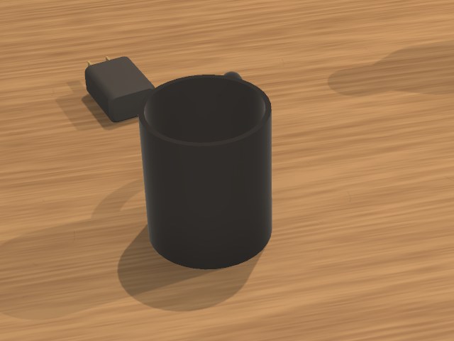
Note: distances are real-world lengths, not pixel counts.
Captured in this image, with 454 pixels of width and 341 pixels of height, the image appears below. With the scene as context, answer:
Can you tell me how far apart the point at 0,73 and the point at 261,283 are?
0.276 m

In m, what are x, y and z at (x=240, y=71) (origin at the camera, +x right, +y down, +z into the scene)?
(0.009, -0.066, 0.734)

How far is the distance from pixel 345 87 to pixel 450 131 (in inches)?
3.16

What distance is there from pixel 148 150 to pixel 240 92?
0.063 metres

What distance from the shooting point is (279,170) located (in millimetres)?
641

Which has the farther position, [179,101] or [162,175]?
[179,101]

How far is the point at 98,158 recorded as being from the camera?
65.6 centimetres

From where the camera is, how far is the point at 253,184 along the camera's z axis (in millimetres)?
551

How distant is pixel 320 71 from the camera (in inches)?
28.81

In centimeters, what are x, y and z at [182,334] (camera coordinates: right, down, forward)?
(-2.1, 7.9, 53.3)

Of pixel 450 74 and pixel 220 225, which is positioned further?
pixel 450 74

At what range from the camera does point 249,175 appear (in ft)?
1.791

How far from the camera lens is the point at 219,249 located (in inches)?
22.20

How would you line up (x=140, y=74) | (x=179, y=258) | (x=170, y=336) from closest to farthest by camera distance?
1. (x=170, y=336)
2. (x=179, y=258)
3. (x=140, y=74)

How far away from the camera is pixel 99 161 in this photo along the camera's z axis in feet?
2.143

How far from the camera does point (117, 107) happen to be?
2.228 ft

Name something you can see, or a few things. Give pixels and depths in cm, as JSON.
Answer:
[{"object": "mug", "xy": [209, 180], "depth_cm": 53.8}]
